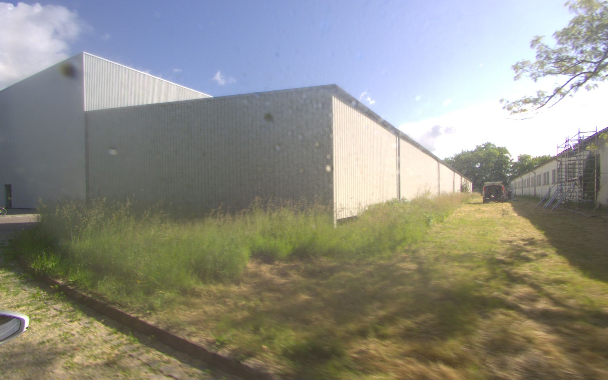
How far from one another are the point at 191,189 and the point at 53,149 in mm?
30456

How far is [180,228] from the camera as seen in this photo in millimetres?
7092

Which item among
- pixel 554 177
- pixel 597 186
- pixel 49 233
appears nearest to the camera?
pixel 49 233

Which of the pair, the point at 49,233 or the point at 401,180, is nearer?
the point at 49,233

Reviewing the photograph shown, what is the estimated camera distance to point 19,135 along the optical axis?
123 feet

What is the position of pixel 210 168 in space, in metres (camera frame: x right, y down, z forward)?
(-3.58, -0.99, 11.84)

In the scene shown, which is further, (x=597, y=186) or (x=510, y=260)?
(x=597, y=186)

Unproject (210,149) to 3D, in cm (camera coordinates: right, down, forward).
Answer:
(-357, -171, 1183)

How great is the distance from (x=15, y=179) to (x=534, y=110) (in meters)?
51.0

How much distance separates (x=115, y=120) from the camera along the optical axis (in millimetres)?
15116

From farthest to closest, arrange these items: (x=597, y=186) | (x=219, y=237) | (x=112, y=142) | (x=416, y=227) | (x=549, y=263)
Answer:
(x=597, y=186) > (x=112, y=142) > (x=416, y=227) > (x=549, y=263) > (x=219, y=237)

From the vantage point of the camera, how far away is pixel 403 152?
16.9 metres

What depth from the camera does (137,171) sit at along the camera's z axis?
14.2 metres

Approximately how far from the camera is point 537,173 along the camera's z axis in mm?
42948

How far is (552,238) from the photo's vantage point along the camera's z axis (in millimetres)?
8610

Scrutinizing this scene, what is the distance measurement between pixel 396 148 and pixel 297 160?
301 inches

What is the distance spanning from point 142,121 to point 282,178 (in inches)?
316

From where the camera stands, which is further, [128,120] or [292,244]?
[128,120]

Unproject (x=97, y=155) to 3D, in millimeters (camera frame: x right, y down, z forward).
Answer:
(-10653, -1991, 15982)

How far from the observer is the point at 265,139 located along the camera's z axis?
10539 mm

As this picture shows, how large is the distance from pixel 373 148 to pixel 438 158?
693 inches

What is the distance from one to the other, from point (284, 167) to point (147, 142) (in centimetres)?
743

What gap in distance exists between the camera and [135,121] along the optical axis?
46.9ft
